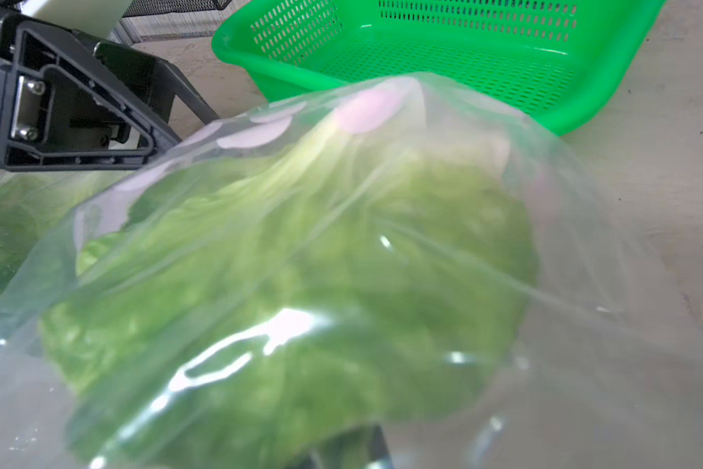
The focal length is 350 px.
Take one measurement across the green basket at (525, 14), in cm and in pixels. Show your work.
True size ≈ 37.7 cm
Edges: (217, 32), (647, 32)
Apparent size = 647 - 217 = 430 px
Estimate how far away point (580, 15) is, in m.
0.35
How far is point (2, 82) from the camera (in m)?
0.17
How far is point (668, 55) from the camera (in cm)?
34.1
